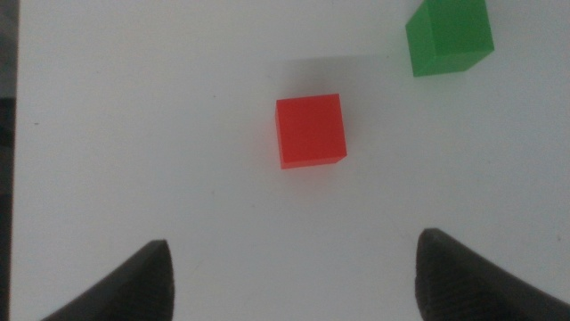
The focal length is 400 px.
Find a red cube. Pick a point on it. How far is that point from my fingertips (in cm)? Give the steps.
Where the fingertips would meet: at (302, 259), depth ≈ 11.9 cm
Red cube: at (310, 131), depth ≈ 30.5 cm
Forward = object depth - fingertip depth = 30.5 - 11.9 = 18.6 cm
Right of the fingertips ≈ 1.2 cm
Down from the fingertips ≈ -5.2 cm
Distance = √(forward² + right² + down²) = √(18.6² + 1.2² + (-5.2)²) = 19.4 cm
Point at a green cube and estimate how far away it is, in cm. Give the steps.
Position in the image: (450, 36)
Opposite edges: (407, 40), (491, 29)
Size in the image = √((491 - 407)² + (40 - 29)²) = 85 px
Actual size ≈ 6.9 cm
Depth = focal length × actual size / size in the image = 400 × 6.9 / 85 = 32.5 cm
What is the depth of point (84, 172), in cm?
34.8
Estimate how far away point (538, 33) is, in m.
0.382
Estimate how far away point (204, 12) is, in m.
0.373
